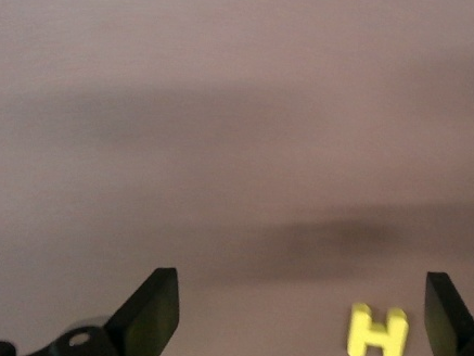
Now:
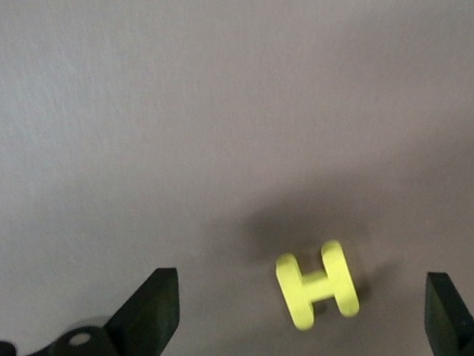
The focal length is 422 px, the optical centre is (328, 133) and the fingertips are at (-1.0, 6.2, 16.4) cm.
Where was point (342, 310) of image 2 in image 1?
out of view
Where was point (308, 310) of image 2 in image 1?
[361, 348]
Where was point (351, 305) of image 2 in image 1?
out of view
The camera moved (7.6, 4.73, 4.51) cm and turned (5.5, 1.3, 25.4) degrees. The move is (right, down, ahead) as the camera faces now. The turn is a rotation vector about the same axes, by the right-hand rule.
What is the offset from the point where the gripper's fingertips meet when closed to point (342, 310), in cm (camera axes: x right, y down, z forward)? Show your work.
Match in image 1: out of view, so can't triangulate
Depth by eye ≈ 17.6 cm
Right of the camera = (x - centre x) × depth / focal length = (342 - 328) × 17.6 / 422 = 0.6 cm
Down from the camera = (y - centre y) × depth / focal length = (310 - 133) × 17.6 / 422 = 7.4 cm
From the fingertips = (right, down, depth) - fingertips = (0.6, 7.4, 17.6) - (-1.0, 6.2, 16.4) = (1.6, 1.2, 1.2) cm
Would the fingertips close on that exact spot? maybe
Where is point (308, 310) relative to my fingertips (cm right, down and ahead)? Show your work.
Match in image 1: (361, 348)
Lens distortion: small
With the camera's turn undone = (361, 348) rotated by (-5.5, -1.3, -25.4) degrees = (456, 364)
Disparity in x = 456 - 308 = 148 px
Pixels from centre = 456 - 328 = 128 px
Depth = (focal length × move right - pixels from centre × move ahead) / disparity = (422 × 7.6 - 128 × 4.51) / 148 = (3207.2 - 577.28) / 148 = 2629.92 / 148 = 17.8 cm
Right of the camera = (x - centre x) × depth / focal length = (308 - 328) × 17.8 / 422 = -0.8 cm
Down from the camera = (y - centre y) × depth / focal length = (310 - 133) × 17.8 / 422 = 7.5 cm
From the fingertips = (right, down, depth) - fingertips = (-0.8, 7.5, 17.8) - (-1.0, 6.2, 16.4) = (0.2, 1.3, 1.4) cm
Would the fingertips close on that exact spot? maybe
